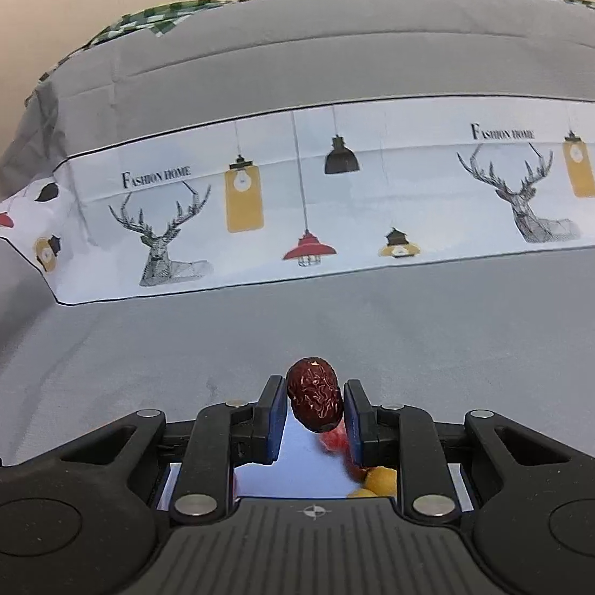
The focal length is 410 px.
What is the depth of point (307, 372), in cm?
13.9
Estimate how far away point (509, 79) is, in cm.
60.4
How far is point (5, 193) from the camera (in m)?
0.726
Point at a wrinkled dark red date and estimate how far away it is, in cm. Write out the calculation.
Pixel: (312, 380)
Opposite edges: (304, 358), (324, 432)
Size in the image = √((324 − 304)² + (432 − 358)²) = 77 px
Actual size ≈ 2.7 cm
Depth = focal length × actual size ÷ size in the image = 410 × 2.7 ÷ 77 = 14.4 cm
